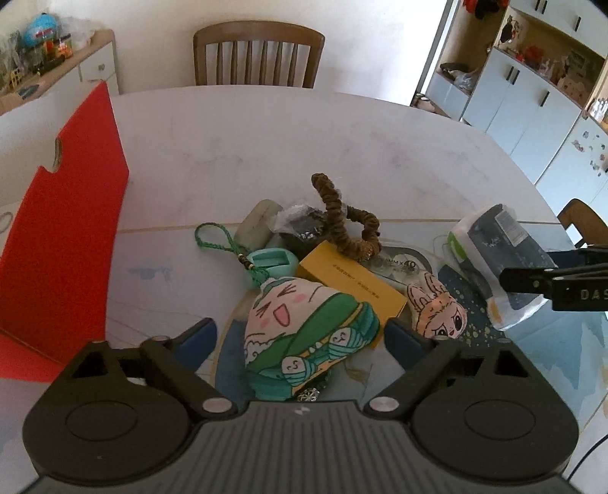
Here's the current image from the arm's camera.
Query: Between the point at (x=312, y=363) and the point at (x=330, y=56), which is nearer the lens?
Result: The point at (x=312, y=363).
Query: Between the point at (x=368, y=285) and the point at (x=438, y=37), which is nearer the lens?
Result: The point at (x=368, y=285).
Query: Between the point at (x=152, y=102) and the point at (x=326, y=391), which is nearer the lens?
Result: The point at (x=326, y=391).
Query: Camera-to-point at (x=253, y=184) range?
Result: 26.2 centimetres.
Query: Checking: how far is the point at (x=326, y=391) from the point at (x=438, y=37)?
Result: 317.2 centimetres.
